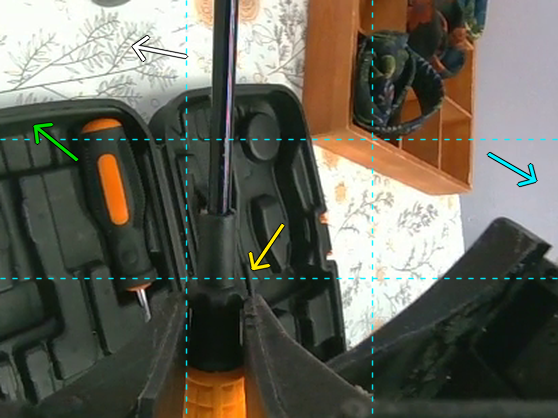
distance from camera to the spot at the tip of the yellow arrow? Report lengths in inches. approximately 15.5 inches
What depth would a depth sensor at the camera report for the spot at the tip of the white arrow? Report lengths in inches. approximately 13.3 inches
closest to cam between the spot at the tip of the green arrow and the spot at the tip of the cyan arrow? the spot at the tip of the green arrow
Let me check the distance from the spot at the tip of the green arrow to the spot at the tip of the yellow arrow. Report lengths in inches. approximately 7.5 inches
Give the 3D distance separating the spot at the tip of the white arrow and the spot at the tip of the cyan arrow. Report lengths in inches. approximately 22.5 inches
